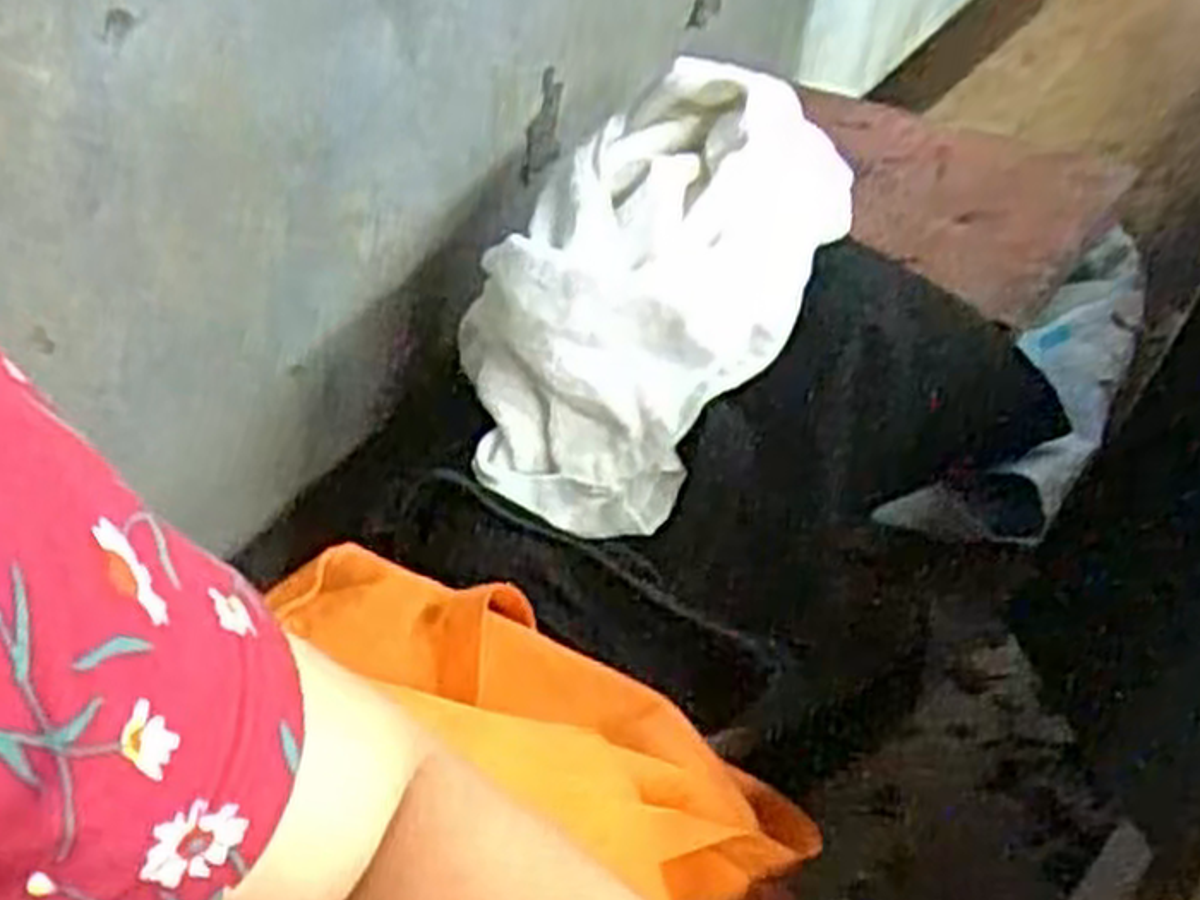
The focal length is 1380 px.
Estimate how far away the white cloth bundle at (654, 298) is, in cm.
68.7
